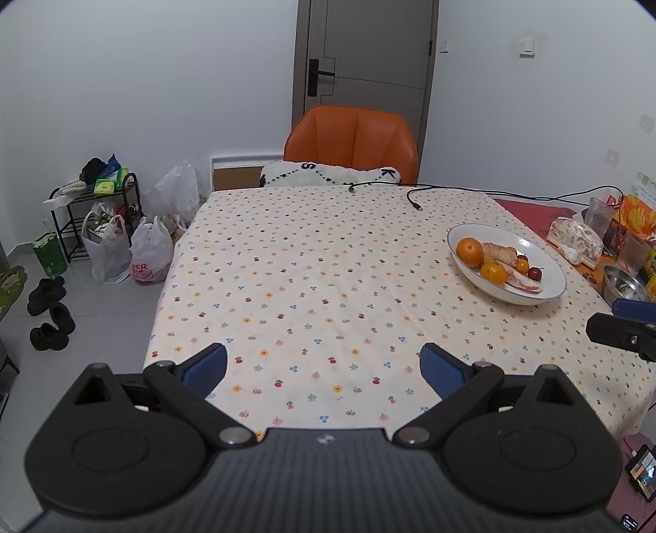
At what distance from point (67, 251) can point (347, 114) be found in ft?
6.698

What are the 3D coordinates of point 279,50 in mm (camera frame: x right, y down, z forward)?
(-264, -1286, 1400)

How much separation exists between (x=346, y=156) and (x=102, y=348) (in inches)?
54.26

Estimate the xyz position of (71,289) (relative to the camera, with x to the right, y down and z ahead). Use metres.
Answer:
(-1.574, 0.097, 1.401)

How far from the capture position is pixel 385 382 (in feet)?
0.874

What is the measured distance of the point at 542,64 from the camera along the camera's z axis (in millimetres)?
789

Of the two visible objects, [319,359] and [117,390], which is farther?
[319,359]

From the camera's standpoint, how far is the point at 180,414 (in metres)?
0.066

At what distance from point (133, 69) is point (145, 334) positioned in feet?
5.020

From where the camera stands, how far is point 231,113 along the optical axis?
1.563 meters

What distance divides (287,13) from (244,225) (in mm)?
1604

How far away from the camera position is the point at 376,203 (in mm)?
617

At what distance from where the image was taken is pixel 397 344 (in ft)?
1.002

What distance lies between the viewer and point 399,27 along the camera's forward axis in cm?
139.1

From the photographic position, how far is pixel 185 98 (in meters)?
1.437

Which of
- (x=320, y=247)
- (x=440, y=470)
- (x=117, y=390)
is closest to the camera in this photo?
(x=440, y=470)

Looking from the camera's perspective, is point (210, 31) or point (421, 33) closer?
point (210, 31)

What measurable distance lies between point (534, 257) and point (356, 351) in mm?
370

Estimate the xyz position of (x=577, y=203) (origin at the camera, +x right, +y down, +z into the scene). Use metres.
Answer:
(0.919, -0.257, 0.809)

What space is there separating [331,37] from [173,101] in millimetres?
999

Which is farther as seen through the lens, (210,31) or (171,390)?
(210,31)

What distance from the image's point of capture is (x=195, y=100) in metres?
1.462

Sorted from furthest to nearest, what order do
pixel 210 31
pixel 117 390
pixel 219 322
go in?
1. pixel 210 31
2. pixel 219 322
3. pixel 117 390
